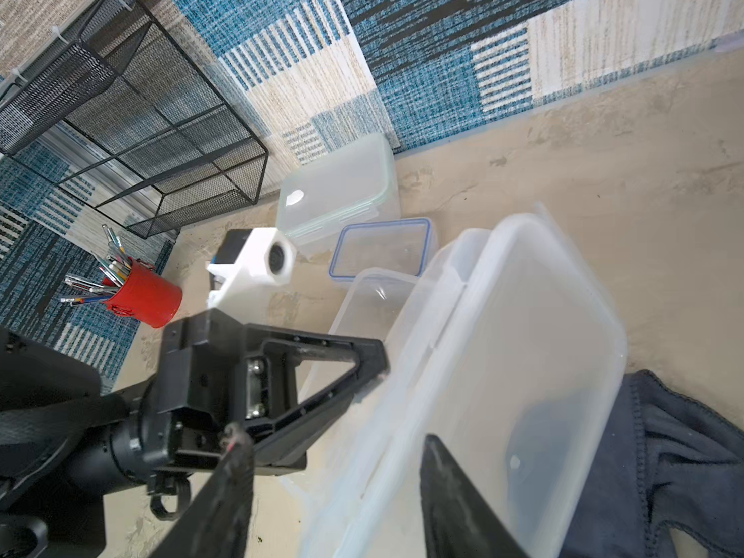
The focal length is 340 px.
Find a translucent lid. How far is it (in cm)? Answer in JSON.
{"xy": [346, 181], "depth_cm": 51.4}
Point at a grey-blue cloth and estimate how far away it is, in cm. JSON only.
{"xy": [681, 473], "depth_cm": 24.7}
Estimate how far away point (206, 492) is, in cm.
7.3
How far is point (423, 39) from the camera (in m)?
0.486
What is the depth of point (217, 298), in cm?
20.5
